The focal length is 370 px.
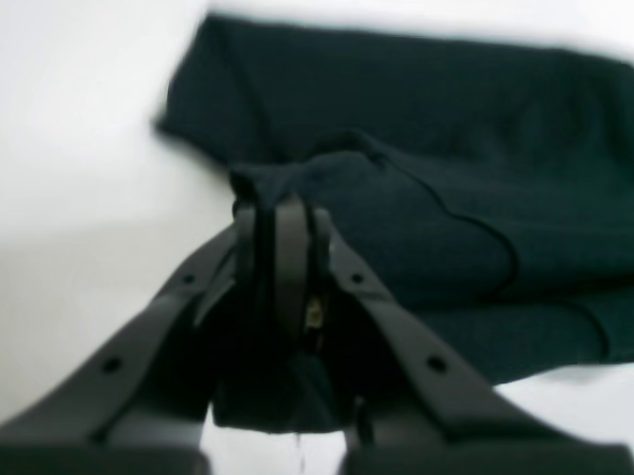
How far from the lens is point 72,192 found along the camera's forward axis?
0.709 ft

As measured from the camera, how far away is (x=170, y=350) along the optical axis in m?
0.068

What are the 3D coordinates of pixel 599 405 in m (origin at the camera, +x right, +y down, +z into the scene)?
(0.181, 0.108, 0.255)

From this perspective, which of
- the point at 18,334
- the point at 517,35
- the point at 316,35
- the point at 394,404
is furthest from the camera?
the point at 517,35

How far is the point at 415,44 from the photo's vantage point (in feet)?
0.902

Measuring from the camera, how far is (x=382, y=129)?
0.256 m

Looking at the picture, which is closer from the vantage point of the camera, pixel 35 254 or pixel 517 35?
pixel 35 254

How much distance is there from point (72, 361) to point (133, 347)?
17.1 centimetres

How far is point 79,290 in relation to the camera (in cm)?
20.2

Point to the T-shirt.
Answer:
[449,163]

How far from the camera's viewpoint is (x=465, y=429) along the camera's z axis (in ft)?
0.168

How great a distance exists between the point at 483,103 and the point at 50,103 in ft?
0.972

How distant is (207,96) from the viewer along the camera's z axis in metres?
0.240

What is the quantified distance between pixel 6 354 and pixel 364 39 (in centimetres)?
29.7

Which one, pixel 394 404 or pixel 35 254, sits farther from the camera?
pixel 35 254

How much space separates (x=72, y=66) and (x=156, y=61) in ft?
0.186

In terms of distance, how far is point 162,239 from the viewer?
0.224 metres

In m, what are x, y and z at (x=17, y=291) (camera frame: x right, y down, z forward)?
(-0.169, 0.030, 0.192)
